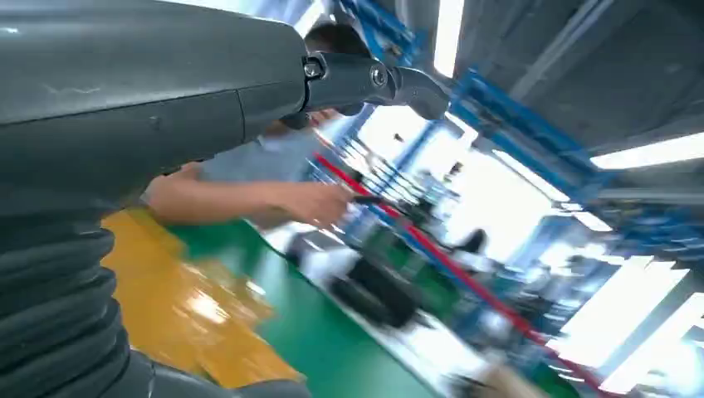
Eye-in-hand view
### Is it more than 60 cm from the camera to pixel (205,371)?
nope

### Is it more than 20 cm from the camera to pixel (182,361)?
yep

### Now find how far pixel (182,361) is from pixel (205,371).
roughly 3.0 cm

